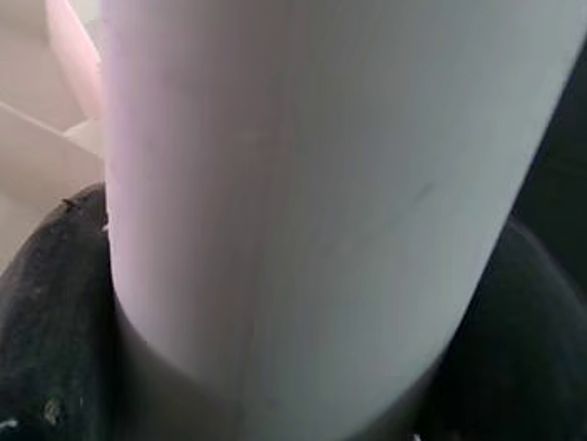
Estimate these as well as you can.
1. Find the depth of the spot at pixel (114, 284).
6.4 cm.
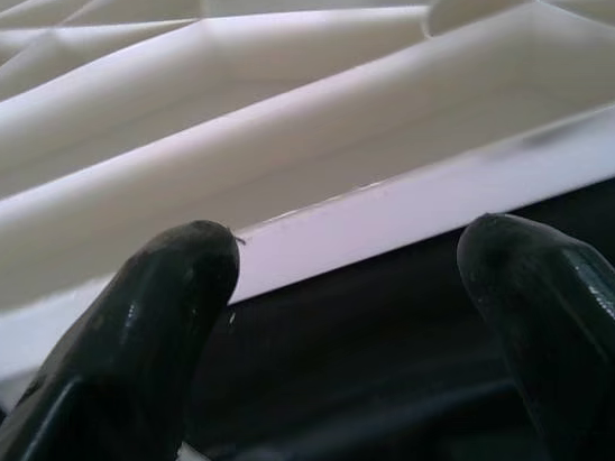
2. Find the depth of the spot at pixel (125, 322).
6.2 cm.
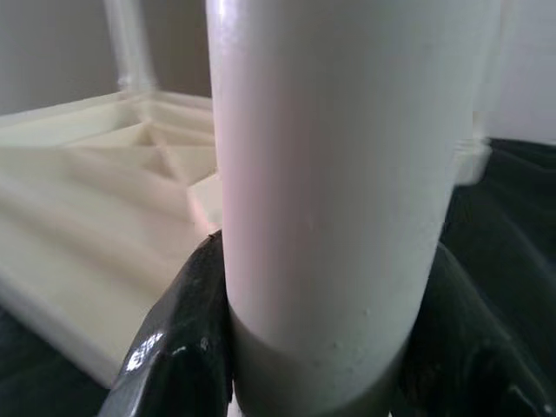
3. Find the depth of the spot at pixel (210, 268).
6.8 cm.
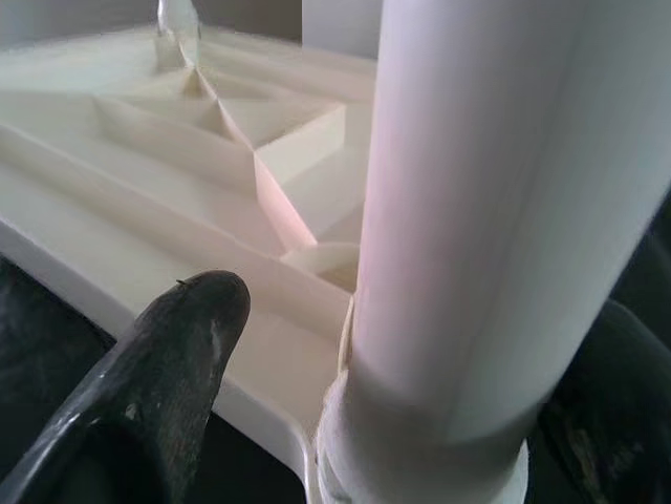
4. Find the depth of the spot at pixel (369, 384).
6.7 cm.
